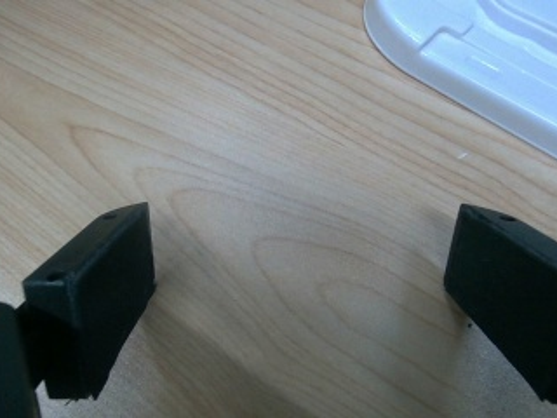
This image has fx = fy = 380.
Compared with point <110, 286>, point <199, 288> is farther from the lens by 3.3 cm.
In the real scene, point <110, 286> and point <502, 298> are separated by 7.5 cm, point to point.
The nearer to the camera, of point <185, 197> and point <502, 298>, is point <502, 298>.
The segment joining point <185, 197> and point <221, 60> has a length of 6.0 cm.
